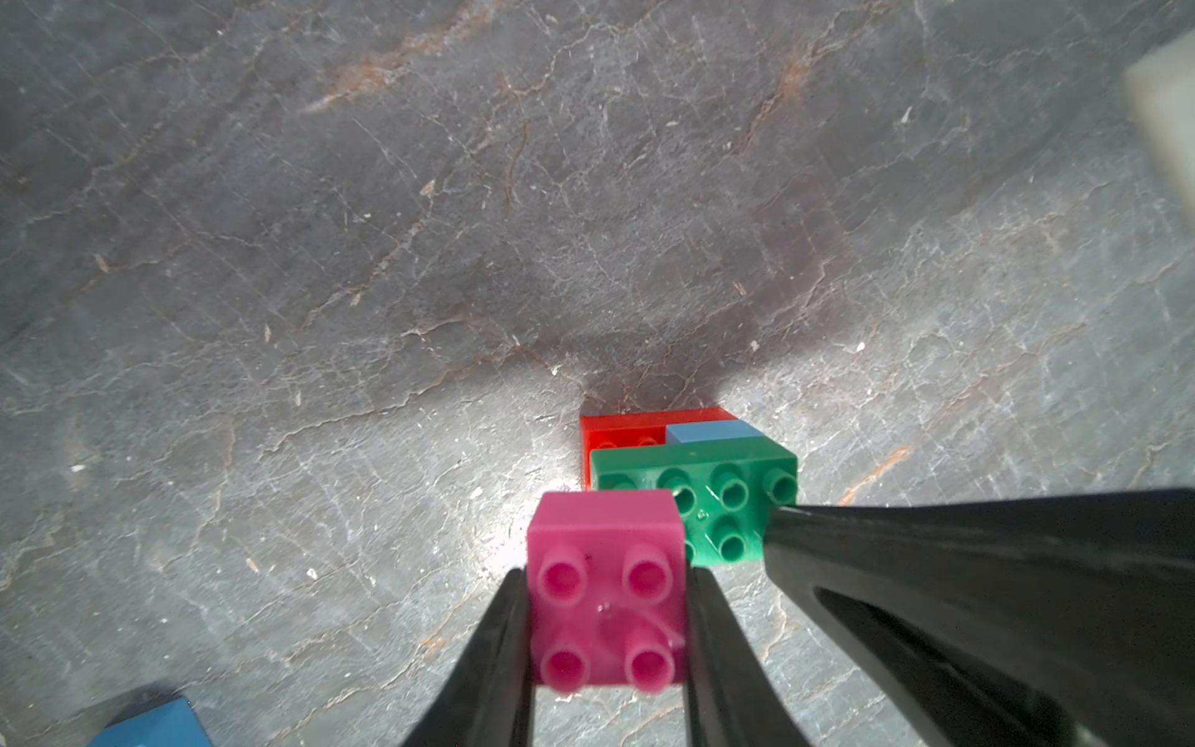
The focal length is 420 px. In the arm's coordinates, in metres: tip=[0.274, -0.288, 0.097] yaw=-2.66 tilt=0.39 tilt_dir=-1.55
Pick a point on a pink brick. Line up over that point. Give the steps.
Pink brick: at (605, 550)
Going straight down, the gripper lands at: (603, 600)
Gap right in the picture ≈ -0.002 m
Gap up in the picture ≈ 0.018 m
Picture right, in the arm's axes = (cos(yaw), sin(yaw)) = (cos(-2.66), sin(-2.66)) = (-0.886, -0.463)
Picture up, in the arm's axes = (-sin(yaw), cos(yaw)) = (0.463, -0.886)
Move = gap right * picture right + gap up * picture up = -0.002 * (-0.886, -0.463) + 0.018 * (0.463, -0.886) = (0.010, -0.015) m
Goal = tip + move = (0.274, -0.288) + (0.010, -0.015) = (0.284, -0.303) m
Distance to move = sqrt(0.010^2 + (-0.015)^2) = 0.018 m
Lined up before moving (within 0.02 m)? 0.018 < 0.02, so yes
